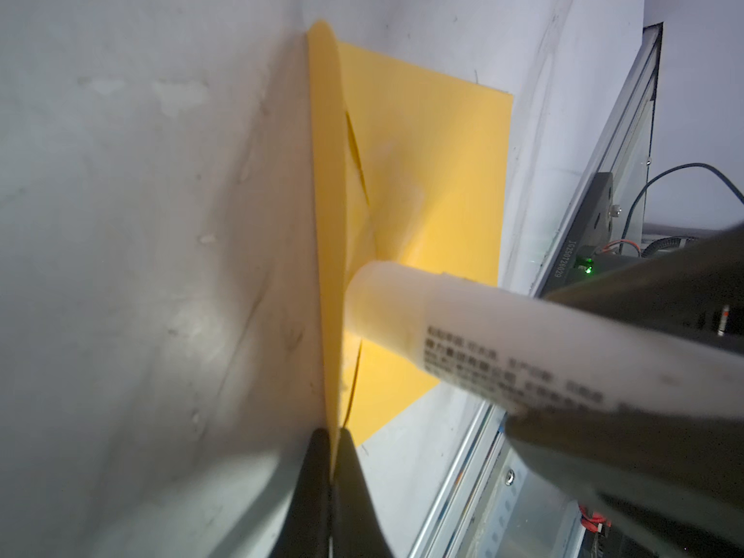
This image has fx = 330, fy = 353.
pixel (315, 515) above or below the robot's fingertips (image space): Below.
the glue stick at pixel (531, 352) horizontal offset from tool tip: Right 3.9 centimetres.
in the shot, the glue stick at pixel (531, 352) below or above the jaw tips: Above.
